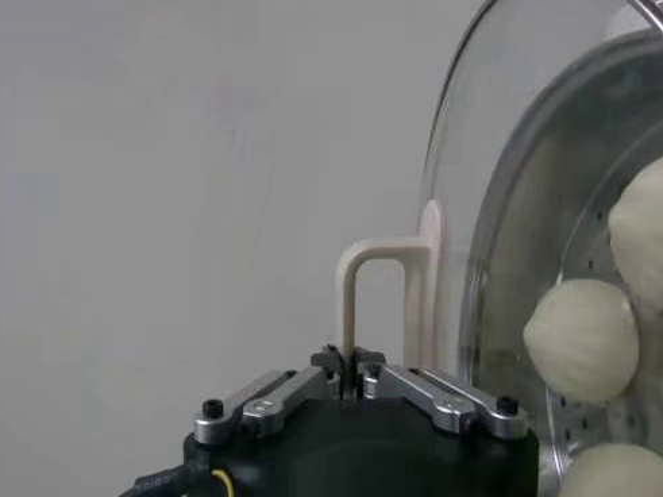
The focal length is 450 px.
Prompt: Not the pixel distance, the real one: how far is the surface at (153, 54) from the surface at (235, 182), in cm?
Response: 17.6 cm

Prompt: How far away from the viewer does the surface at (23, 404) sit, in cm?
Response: 52.8 cm

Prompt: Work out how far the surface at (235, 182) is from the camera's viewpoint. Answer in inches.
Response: 20.1 in

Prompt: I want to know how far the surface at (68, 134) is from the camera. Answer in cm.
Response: 51.3 cm

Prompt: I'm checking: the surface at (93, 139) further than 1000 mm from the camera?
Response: nope

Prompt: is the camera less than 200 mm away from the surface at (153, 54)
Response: nope

